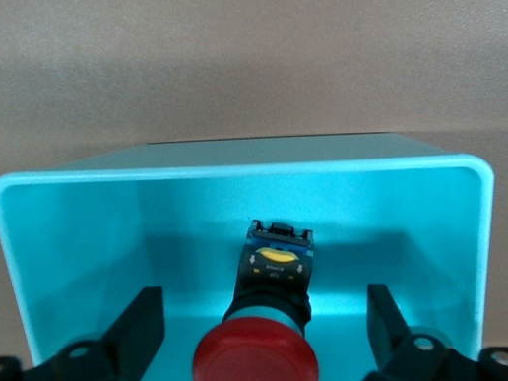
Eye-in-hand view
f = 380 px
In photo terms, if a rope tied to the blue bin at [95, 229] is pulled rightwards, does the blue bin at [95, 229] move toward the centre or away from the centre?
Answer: toward the centre
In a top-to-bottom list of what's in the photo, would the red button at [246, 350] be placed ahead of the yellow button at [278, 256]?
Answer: no
